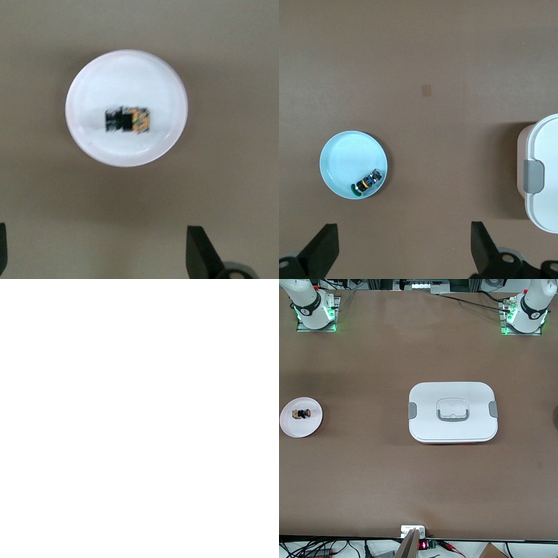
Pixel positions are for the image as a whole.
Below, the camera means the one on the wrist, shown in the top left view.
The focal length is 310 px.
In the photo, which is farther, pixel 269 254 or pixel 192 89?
pixel 269 254

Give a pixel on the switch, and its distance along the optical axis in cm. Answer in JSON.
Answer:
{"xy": [130, 120], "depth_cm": 46.4}

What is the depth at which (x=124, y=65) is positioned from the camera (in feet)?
1.49

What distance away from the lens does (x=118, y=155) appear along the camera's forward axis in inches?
19.93

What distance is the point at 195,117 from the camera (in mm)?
496

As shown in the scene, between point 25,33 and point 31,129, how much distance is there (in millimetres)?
153

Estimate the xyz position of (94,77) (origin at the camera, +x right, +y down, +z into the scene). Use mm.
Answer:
(-69, -95, 460)

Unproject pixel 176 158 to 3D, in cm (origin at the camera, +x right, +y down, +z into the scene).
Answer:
(6.0, 3.1, 52.3)

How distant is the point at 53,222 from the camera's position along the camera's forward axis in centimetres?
56.5

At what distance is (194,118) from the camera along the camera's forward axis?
19.57 inches

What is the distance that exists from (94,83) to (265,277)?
49.7 cm

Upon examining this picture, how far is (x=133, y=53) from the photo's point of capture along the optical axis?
0.44 meters

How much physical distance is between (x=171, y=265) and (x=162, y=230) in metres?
0.08

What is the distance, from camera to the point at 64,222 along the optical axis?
1.855 feet

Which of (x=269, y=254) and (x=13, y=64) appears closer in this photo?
(x=13, y=64)

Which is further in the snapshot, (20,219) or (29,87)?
(20,219)

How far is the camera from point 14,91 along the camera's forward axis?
46.9 centimetres

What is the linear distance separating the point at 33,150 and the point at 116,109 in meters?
0.16
